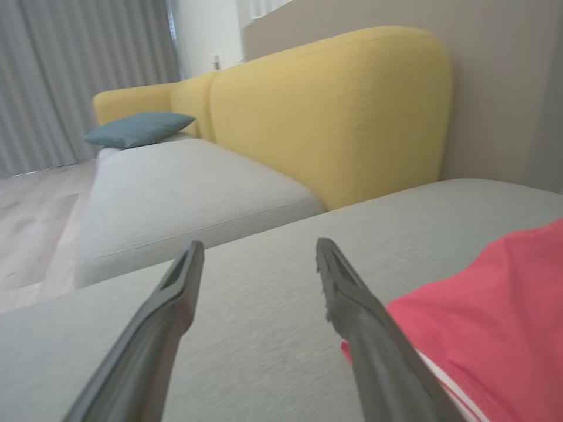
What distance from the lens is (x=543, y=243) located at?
21.4cm

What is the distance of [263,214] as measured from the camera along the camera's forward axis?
0.634 metres

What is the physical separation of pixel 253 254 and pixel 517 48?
0.687 m

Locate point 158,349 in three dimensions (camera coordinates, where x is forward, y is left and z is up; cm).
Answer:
(6.3, 2.9, -3.2)

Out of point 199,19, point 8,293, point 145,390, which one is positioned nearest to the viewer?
point 145,390

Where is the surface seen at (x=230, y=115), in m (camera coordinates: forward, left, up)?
(1.270, 0.228, 0.423)

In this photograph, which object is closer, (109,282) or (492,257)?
(492,257)

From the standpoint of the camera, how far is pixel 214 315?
0.279 meters

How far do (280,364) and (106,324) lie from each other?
19.1 centimetres

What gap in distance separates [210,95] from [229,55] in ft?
2.109

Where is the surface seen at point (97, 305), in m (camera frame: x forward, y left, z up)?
(0.313, 0.217, -0.111)

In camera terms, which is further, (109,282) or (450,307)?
(109,282)

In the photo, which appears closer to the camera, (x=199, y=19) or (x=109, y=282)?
(x=109, y=282)

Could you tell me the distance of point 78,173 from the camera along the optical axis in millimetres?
2586

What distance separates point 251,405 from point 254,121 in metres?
0.974

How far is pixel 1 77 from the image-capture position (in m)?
2.542

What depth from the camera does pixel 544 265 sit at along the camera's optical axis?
0.688 ft

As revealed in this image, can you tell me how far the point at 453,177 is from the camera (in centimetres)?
78.8

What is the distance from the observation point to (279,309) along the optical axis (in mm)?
279

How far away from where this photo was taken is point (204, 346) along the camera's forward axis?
244 millimetres

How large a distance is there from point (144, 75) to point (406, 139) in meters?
3.419

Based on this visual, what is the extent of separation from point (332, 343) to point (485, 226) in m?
0.310

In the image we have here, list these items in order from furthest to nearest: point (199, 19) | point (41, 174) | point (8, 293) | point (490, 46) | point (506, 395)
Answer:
point (41, 174) → point (199, 19) → point (8, 293) → point (490, 46) → point (506, 395)
